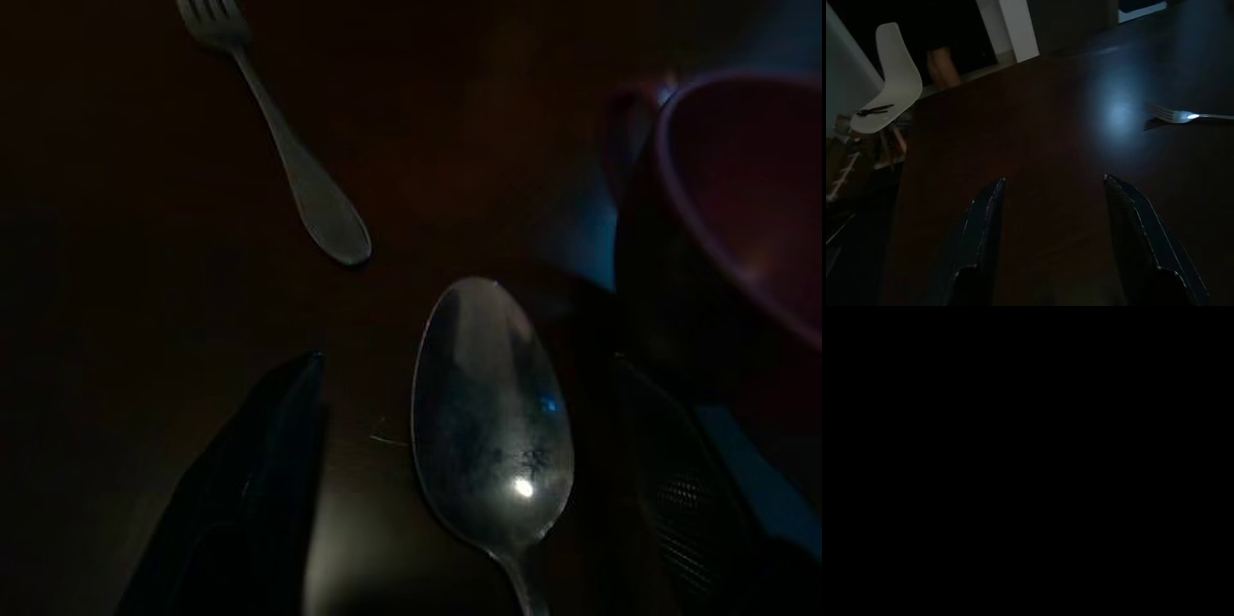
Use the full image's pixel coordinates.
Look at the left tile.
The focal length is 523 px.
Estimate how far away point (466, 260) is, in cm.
15.9
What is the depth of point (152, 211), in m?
0.154
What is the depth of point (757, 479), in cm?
7.4
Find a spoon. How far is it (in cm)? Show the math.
Position in the image: (488, 412)
Edge pixels: (412, 446), (573, 446)
Apparent size = 573 - 412 = 161 px
Real size: about 4.1 cm
Depth = focal length * real size / apparent size = 523 * 4.1 / 161 = 13.3 cm
